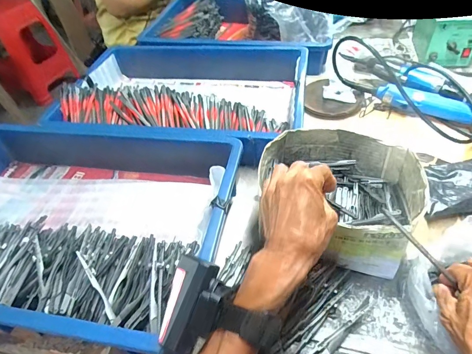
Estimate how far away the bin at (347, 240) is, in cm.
40.5
